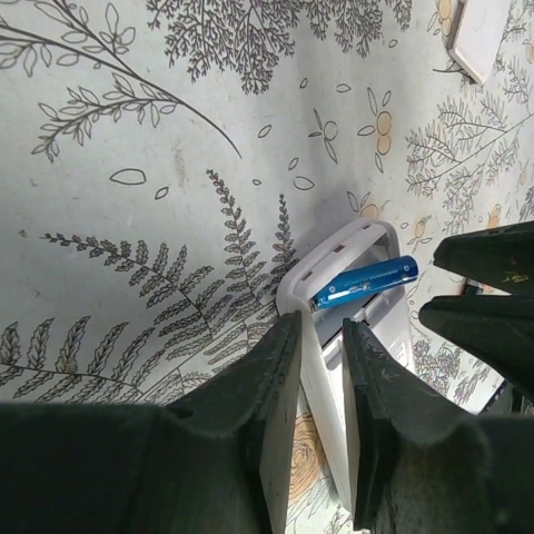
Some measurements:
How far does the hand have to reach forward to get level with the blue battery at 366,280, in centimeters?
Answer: ~2.1 centimeters.
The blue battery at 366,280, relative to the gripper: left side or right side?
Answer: Right.
